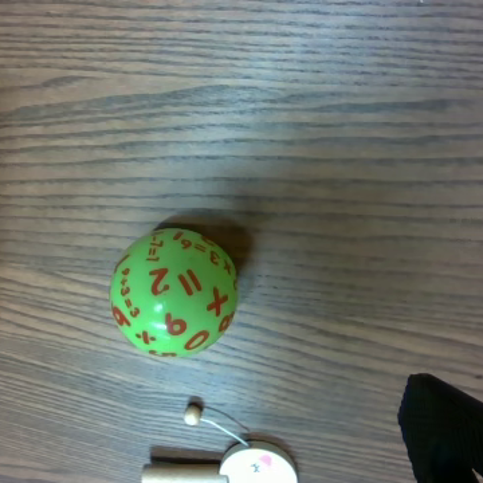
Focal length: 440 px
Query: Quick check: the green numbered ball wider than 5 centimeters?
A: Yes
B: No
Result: A: Yes
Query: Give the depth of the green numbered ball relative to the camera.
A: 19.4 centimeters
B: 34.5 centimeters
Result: A: 19.4 centimeters
